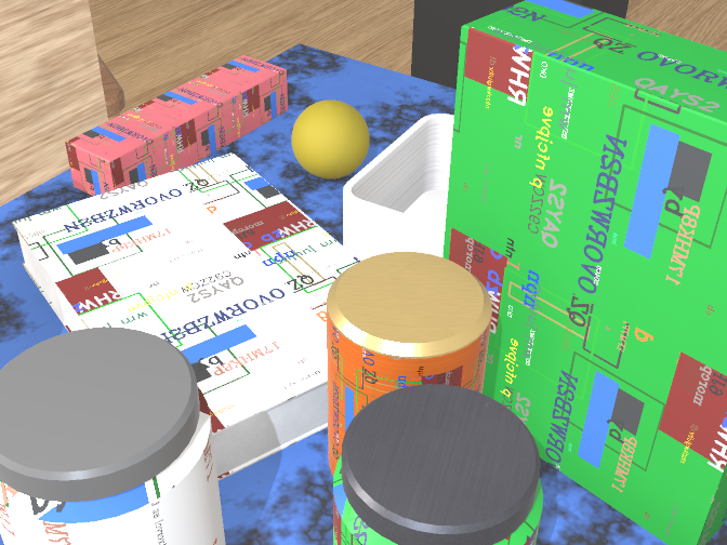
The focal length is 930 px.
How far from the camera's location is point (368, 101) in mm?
813

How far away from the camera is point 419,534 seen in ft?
1.061

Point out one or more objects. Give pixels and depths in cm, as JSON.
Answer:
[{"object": "box", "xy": [179, 125], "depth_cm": 69.2}, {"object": "ball", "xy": [330, 138], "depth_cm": 66.7}, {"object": "book", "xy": [205, 292], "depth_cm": 53.9}, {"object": "jar", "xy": [100, 444], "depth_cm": 32.2}]

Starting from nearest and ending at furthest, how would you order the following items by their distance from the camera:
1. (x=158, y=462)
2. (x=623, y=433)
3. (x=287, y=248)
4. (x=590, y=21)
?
1. (x=158, y=462)
2. (x=590, y=21)
3. (x=623, y=433)
4. (x=287, y=248)

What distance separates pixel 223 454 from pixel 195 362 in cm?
5.3

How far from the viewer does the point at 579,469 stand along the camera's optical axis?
467 mm

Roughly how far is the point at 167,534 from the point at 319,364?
0.164 meters

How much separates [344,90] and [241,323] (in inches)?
14.53

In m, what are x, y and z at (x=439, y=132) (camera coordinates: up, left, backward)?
(0.099, -0.054, -0.663)

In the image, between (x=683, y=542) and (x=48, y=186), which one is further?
(x=48, y=186)

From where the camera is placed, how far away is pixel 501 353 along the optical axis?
18.63 inches

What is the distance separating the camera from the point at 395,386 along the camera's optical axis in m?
0.400

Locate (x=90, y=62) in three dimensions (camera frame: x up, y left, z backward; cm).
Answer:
(25.1, 32.5, -110.8)

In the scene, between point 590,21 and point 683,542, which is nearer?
point 590,21

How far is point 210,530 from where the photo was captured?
1.216ft

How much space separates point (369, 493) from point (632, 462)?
0.162 meters

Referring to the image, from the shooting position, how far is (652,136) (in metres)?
0.356

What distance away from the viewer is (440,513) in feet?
1.070
